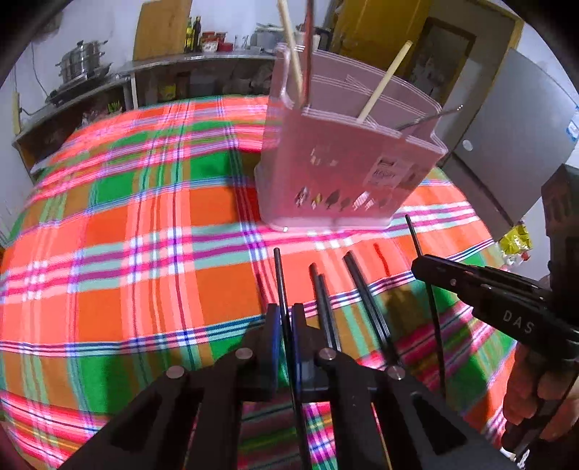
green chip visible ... 0
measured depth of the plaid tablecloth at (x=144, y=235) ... 159 mm
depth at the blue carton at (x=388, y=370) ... not in this picture
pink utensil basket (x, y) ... (x=340, y=169)
